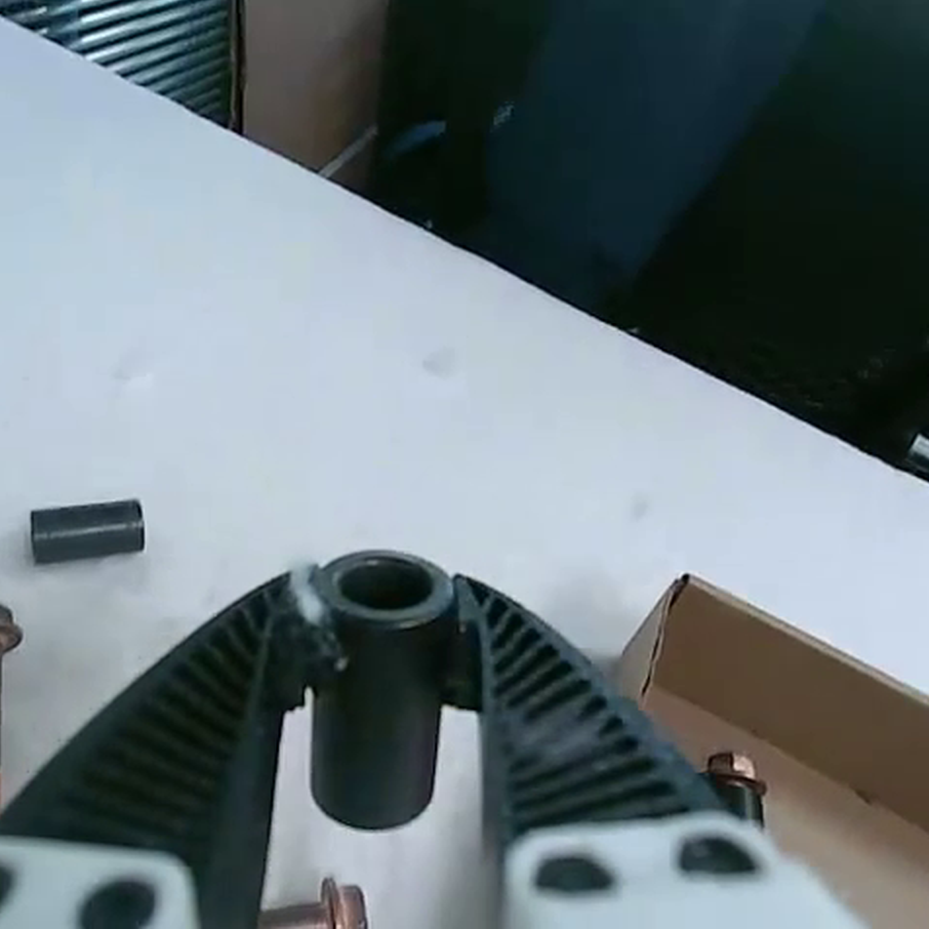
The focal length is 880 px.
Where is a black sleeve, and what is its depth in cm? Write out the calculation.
Pixel: (369, 697)
Edge pixels: (387, 550), (392, 828)
Size in pixels = sqrt((392 - 387)^2 + (828 - 550)^2) = 278 px
Real size ≈ 4.2 cm
Depth = focal length * real size / size in pixels = 880 * 4.2 / 278 = 13.3 cm
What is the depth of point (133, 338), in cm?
37.5
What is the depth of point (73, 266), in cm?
39.9
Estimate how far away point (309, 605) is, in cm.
12.3
